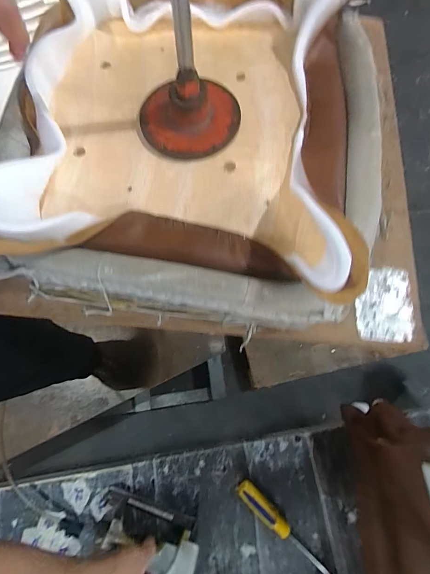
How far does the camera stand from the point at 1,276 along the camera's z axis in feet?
1.391

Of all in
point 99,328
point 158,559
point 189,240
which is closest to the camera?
point 189,240

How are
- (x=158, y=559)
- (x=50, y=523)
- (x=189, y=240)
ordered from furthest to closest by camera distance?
(x=50, y=523)
(x=158, y=559)
(x=189, y=240)

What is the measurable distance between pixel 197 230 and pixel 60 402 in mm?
1016

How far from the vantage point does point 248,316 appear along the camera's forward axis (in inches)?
16.36

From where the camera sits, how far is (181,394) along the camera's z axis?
129.2 cm

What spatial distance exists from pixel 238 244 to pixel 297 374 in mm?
984

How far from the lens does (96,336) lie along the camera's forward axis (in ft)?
3.802

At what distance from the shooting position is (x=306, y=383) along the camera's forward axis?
1.378 metres

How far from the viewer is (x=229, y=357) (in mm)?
1378

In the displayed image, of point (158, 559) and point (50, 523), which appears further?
point (50, 523)

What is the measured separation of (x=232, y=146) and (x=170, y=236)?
162 mm

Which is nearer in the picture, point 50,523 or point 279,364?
point 50,523

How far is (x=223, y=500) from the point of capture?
62.0 centimetres

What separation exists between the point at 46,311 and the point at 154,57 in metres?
0.437

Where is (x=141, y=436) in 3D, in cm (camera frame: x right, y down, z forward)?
(-29.7, 59.3, 127.0)

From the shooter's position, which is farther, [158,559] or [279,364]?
[279,364]

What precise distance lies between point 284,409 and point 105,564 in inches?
35.46

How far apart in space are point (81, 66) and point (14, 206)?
0.958 feet

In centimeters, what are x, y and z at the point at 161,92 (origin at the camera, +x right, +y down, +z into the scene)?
(-8.2, -29.6, 46.1)

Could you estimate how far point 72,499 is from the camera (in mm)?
617

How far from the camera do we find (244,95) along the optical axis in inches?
18.47

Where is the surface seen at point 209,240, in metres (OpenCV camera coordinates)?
(-0.008, -0.064, 0.417)
